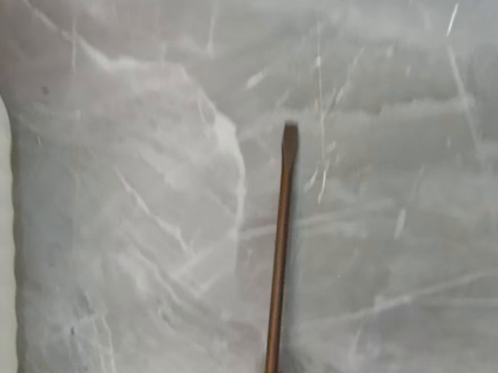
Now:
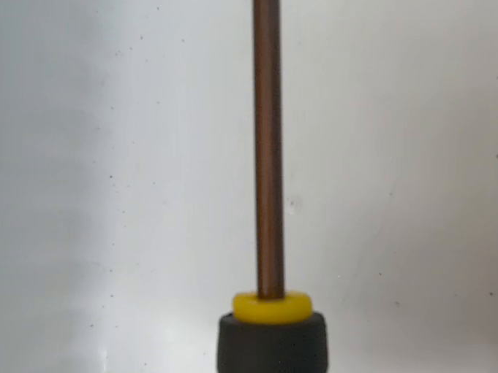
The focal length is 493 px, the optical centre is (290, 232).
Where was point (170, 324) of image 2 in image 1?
out of view
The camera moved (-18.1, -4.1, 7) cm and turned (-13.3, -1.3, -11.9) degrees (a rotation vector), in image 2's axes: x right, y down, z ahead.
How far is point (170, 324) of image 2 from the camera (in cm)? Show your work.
In image 1: out of view, so can't triangulate
Estimated depth ≈ 16.6 cm
